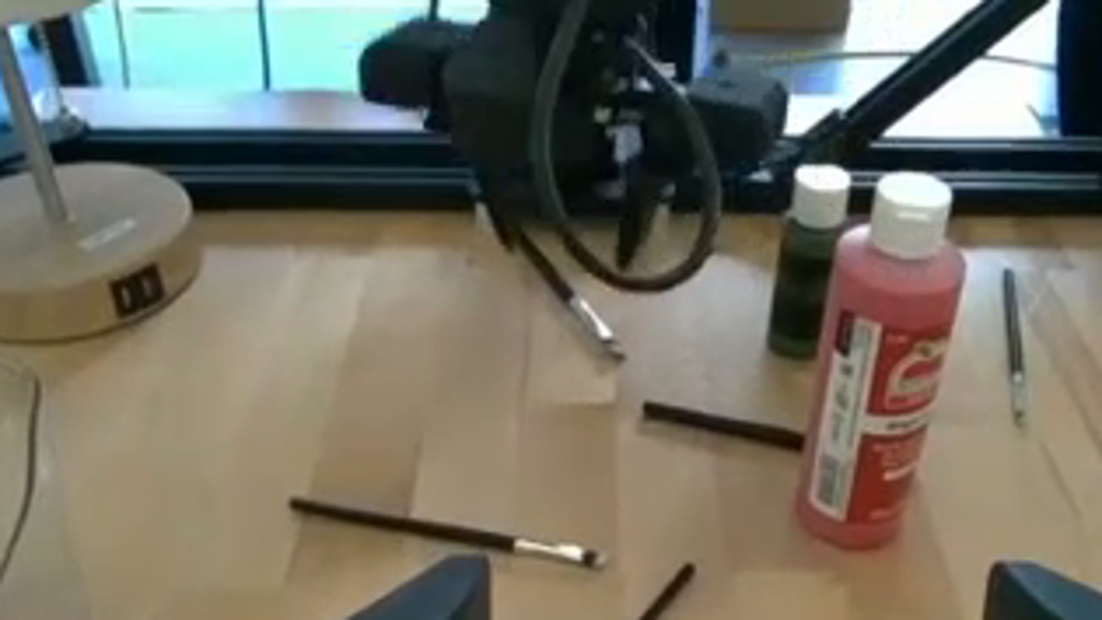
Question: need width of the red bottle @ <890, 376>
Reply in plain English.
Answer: The span of the red bottle @ <890, 376> from edge to edge is 0.047 m.

